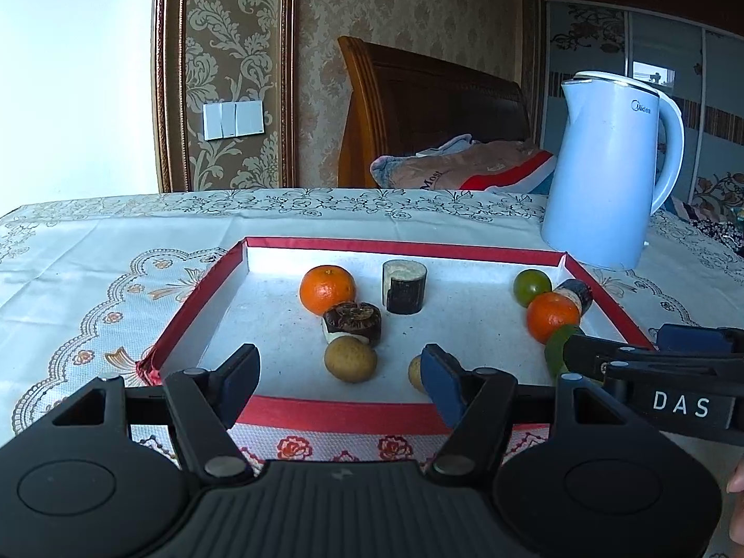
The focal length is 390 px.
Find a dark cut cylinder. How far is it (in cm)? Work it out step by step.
Pixel: (404, 287)
Edges: (402, 315), (405, 260)
Size in pixels = √((405 - 402)² + (315 - 260)²) = 55 px
Physical size ≈ 4.4 cm
Distance = focal length × physical size / size in pixels = 390 × 4.4 / 55 = 31.2 cm
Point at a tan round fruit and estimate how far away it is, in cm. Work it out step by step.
Pixel: (350, 358)
Edges: (326, 349), (375, 372)
Size in pixels = √((375 - 326)² + (372 - 349)²) = 54 px
Physical size ≈ 3.3 cm
Distance = focal length × physical size / size in pixels = 390 × 3.3 / 54 = 23.8 cm
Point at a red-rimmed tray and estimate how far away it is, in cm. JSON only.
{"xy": [345, 414], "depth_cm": 18.2}
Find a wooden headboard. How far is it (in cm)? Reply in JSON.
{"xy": [429, 120], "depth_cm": 145.5}
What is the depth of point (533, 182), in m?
1.415
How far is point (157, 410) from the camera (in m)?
0.088
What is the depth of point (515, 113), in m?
2.273
